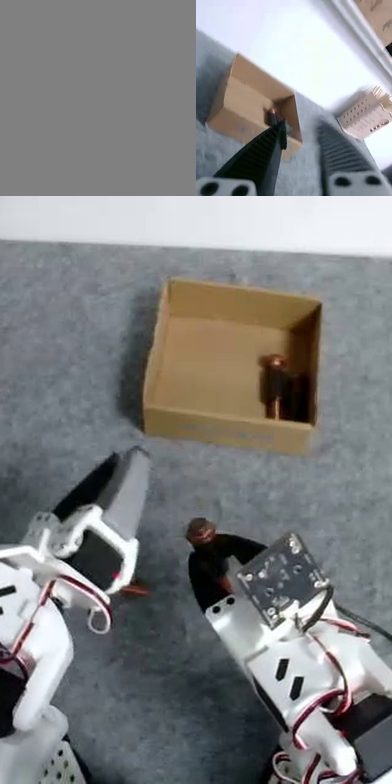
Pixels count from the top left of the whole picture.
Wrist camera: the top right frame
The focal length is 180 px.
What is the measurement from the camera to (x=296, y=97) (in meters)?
0.594

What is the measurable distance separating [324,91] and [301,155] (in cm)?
27.0

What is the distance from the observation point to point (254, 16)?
419mm

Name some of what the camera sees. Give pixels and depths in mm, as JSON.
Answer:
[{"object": "box", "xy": [236, 127], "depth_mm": 268}]

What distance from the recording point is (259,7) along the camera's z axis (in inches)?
16.12

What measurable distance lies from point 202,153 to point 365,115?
1.815ft

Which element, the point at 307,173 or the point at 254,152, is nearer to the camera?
the point at 254,152

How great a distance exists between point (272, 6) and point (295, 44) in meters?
0.110

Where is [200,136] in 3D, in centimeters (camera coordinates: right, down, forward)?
(-12.9, 5.3, 25.8)

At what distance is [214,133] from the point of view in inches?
10.69

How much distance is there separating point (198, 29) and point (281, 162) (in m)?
0.335

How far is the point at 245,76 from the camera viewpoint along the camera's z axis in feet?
1.286

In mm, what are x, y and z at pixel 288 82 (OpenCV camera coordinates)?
(-15, -48, 560)

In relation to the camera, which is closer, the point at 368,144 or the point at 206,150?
the point at 206,150

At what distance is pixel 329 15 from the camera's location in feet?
1.535

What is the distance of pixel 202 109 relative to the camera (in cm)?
29.2

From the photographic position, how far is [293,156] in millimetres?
379

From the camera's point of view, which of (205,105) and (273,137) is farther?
(205,105)
